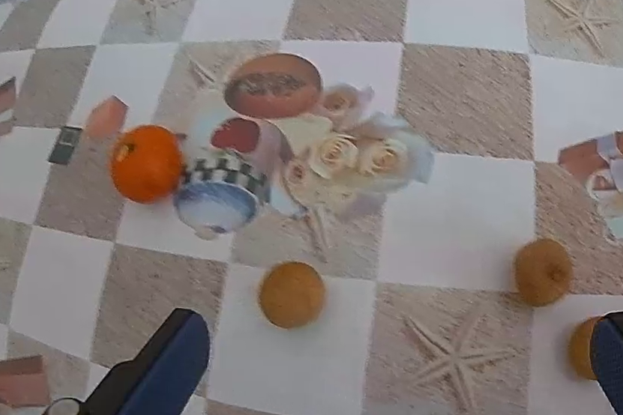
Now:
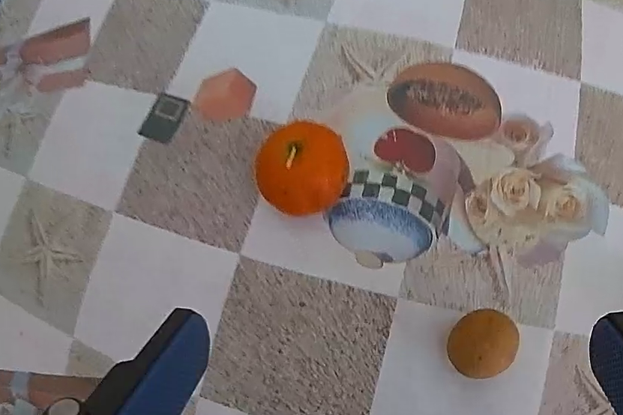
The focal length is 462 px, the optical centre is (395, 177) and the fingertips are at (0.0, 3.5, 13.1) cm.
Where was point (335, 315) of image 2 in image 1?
[180, 283]
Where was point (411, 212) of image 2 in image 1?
[239, 187]
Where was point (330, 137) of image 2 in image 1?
[163, 135]
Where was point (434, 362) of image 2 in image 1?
[257, 317]
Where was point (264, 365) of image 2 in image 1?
[131, 330]
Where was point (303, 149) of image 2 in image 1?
[134, 147]
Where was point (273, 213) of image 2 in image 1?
[133, 205]
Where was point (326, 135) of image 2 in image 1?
[159, 134]
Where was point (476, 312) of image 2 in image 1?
[278, 265]
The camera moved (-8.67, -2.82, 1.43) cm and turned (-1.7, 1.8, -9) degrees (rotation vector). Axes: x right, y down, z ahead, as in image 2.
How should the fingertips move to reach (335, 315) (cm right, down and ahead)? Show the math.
Match in image 1: (180, 283)
Lens distortion: too large to triangulate
Depth by eye: about 17.5 cm
Right of the camera: about -2.4 cm
Down from the camera: about 5.4 cm
From the fingertips = (right, down, depth) - fingertips = (-2.4, 5.4, 17.5) - (0.0, 3.5, 13.1) = (-2.4, 1.9, 4.4) cm
Between the fingers? no
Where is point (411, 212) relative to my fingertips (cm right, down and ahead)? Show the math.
Match in image 1: (239, 187)
Lens distortion: small
With the camera's turn undone = (239, 187) rotated by (1.7, -1.8, 9) degrees = (224, 147)
Shift in x = 224 - 411 = -187 px
Pixels from centre = 224 - 395 = -171 px
Depth = (focal length * move right - pixels from centre * move ahead) / shift = (462 * (-8.67) - (-171) * 1.43) / (-187) = (-4005.54 - (-244.53)) / (-187) = -3761.01 / (-187) = 20.1 cm
Right of the camera = (x - centre x) * depth / focal length = (411 - 395) * 20.1 / 462 = 0.7 cm
Down from the camera = (y - centre y) * depth / focal length = (212 - 177) * 20.1 / 462 = 1.5 cm
From the fingertips = (right, down, depth) - fingertips = (0.7, 1.5, 20.1) - (0.0, 3.5, 13.1) = (0.7, -2.0, 7.0) cm
Between the fingers? no
